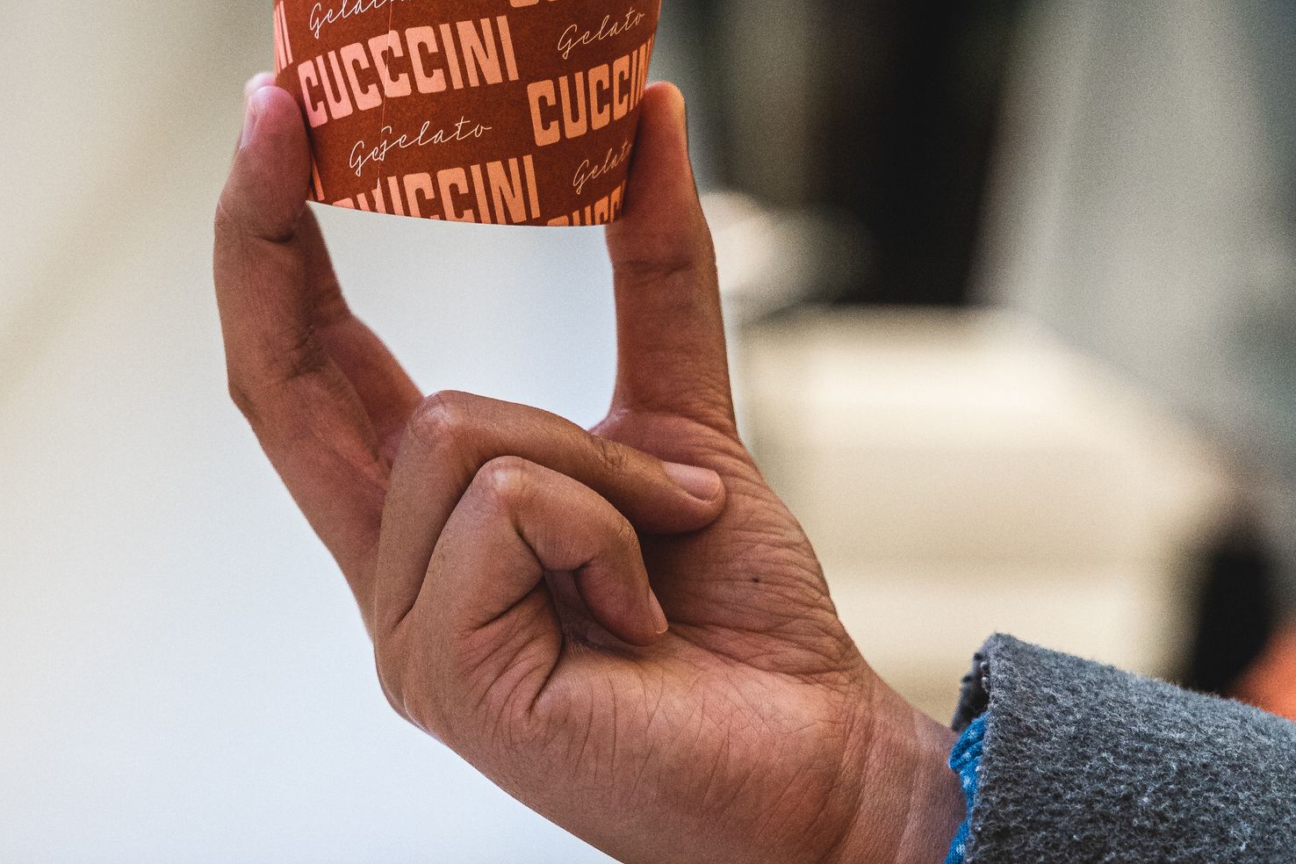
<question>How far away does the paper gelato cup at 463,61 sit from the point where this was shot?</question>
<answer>22.3 in.</answer>
